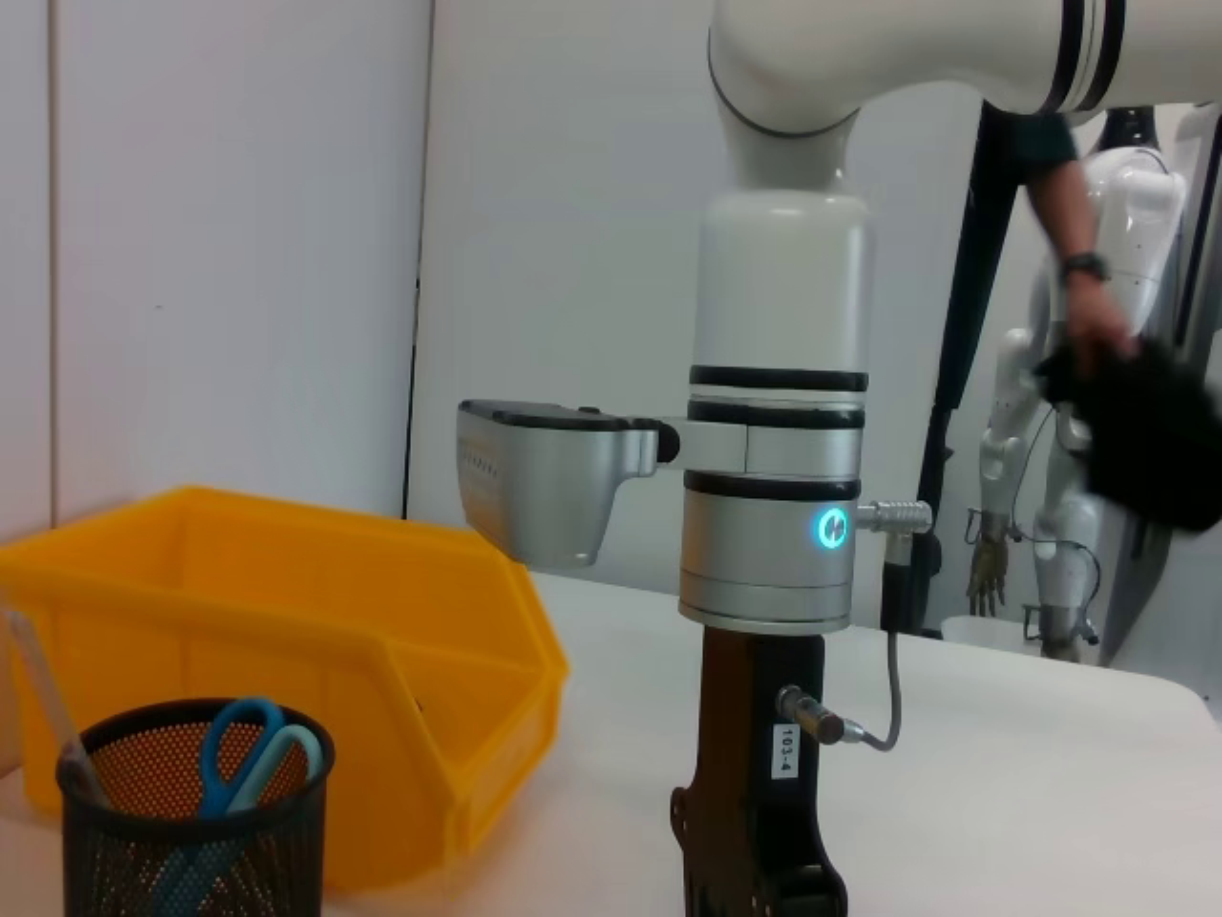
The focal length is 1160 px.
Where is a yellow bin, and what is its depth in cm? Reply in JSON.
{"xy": [468, 715], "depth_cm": 56.3}
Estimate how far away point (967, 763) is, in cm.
63.7
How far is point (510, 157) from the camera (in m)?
0.862
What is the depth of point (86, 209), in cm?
54.2
